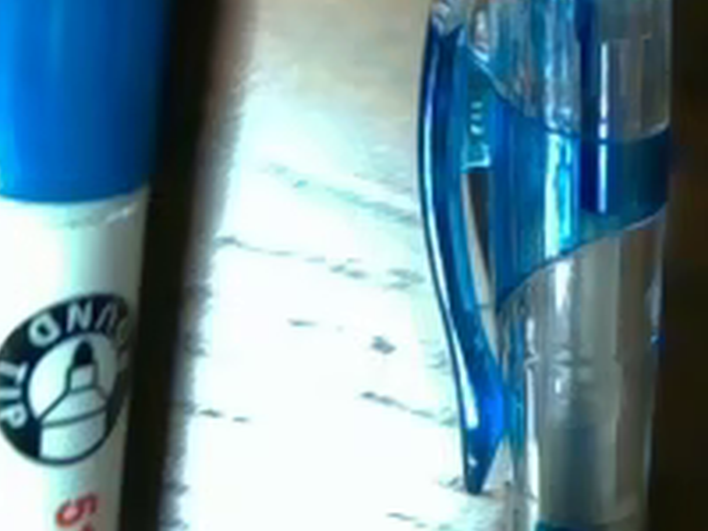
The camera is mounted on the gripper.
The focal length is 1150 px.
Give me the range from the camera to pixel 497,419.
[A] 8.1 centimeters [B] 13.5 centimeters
[A]
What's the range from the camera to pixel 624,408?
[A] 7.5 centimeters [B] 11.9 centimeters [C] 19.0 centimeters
[A]
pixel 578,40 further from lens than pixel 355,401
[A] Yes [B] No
[B]
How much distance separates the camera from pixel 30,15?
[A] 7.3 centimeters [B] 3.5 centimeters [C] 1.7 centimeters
[A]
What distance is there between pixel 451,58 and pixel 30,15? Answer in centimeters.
2.5 centimeters.
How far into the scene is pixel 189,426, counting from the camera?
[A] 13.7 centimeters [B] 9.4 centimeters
[B]
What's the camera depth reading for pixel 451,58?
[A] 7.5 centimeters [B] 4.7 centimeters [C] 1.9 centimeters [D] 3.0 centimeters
[A]
